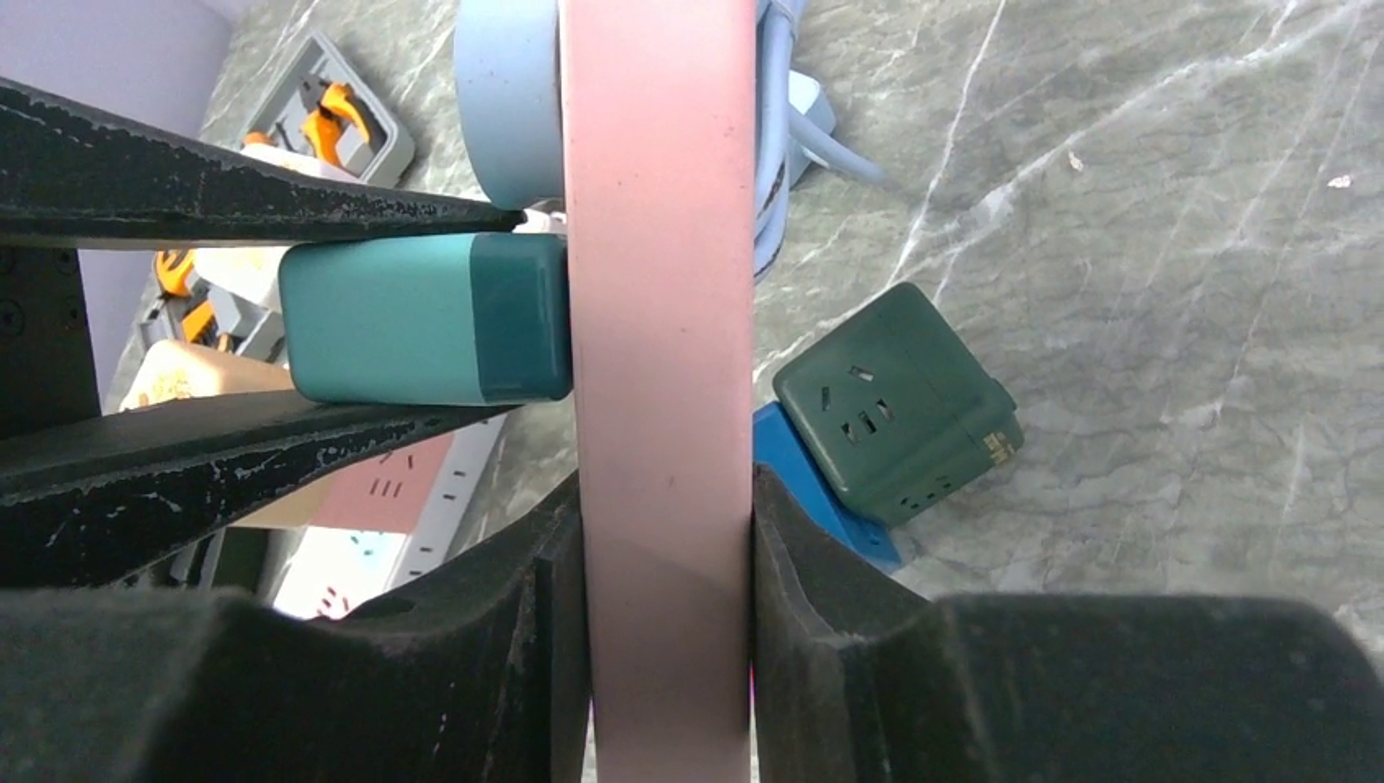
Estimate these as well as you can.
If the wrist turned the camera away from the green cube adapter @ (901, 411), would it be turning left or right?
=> Left
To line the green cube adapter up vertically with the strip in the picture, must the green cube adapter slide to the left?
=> Yes
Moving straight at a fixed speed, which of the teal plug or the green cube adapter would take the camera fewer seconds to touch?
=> The teal plug
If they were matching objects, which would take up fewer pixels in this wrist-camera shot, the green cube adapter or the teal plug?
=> The green cube adapter
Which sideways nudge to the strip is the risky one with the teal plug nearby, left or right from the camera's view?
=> Left
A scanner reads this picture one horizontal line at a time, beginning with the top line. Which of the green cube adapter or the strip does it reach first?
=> The strip
